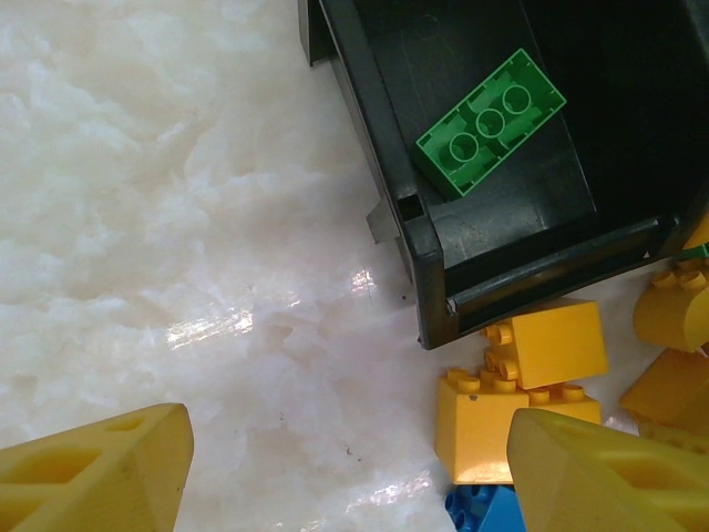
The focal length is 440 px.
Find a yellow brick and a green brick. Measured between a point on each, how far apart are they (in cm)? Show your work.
Yellow brick: at (547, 346), depth ≈ 18.5 cm
Green brick: at (481, 132), depth ≈ 19.0 cm
Difference across the image ≈ 9.7 cm
Depth difference = 19.0 − 18.5 = 0.5 cm
Total distance = √(difference across the image² + depth difference²) = √(9.7² + 0.5²) = 9.7 cm
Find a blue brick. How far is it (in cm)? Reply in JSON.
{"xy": [479, 509], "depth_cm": 19.0}
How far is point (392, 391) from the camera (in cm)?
21.3
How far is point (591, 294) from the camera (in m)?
0.22
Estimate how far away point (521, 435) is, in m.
0.09
